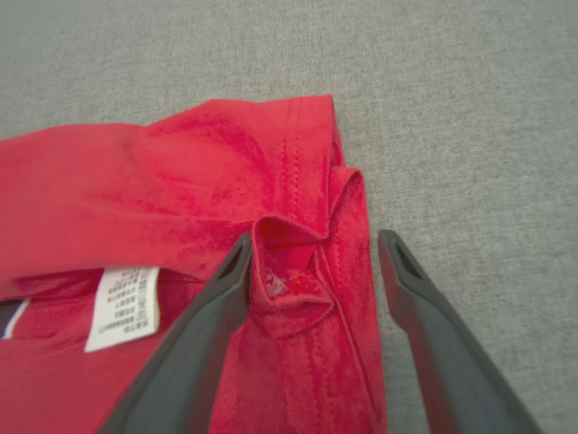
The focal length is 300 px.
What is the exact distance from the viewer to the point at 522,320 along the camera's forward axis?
3.41 inches

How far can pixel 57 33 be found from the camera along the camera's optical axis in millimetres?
193

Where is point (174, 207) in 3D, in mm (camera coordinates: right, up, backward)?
(-44, 4, -118)

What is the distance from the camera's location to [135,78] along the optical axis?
15.5cm

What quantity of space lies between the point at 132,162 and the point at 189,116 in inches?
1.20

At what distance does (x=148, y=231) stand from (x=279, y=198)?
1.99 inches

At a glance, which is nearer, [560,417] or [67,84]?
[560,417]

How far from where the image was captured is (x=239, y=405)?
0.093 m

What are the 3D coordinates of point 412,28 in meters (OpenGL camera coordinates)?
(0.057, 0.088, -0.133)

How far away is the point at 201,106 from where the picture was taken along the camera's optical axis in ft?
0.417

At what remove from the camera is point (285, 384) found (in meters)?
0.094

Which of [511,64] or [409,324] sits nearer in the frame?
[409,324]

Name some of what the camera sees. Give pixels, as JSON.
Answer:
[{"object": "white care label", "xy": [124, 304]}]

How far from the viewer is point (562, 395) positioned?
0.079 m

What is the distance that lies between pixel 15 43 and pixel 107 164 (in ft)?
0.548

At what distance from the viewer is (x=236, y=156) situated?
0.121 metres

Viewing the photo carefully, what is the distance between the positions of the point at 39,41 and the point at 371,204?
240 millimetres

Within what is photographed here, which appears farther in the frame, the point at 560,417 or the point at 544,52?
the point at 544,52
